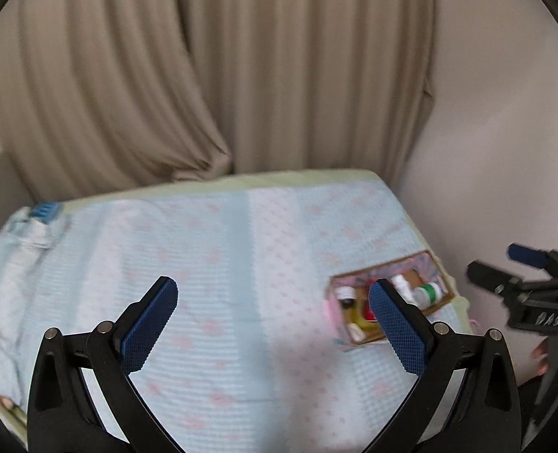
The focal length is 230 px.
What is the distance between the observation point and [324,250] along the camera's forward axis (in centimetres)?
66.0

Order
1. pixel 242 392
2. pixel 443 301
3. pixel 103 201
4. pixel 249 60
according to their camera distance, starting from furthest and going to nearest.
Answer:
pixel 103 201, pixel 249 60, pixel 443 301, pixel 242 392

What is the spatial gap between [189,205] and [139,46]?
0.589 metres

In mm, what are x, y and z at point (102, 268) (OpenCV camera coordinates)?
(-581, 147, 579)

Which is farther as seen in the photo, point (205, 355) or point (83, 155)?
point (83, 155)

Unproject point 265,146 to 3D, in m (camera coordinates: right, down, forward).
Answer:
(-0.054, -0.333, 0.905)

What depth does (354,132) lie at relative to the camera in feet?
3.126

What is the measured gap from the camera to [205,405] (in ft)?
1.207

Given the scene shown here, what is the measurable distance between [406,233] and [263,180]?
0.570m

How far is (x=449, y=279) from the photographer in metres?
0.589

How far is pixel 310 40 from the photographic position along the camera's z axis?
1.890 feet

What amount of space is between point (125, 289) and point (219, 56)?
0.802 m

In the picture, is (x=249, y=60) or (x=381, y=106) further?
(x=381, y=106)

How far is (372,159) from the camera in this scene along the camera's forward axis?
1.028 m

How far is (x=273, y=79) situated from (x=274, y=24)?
0.216 metres

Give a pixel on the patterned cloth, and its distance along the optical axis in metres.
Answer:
(237, 284), 0.593 metres

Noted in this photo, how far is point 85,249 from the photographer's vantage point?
2.024 ft

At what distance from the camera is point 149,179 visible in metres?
0.919
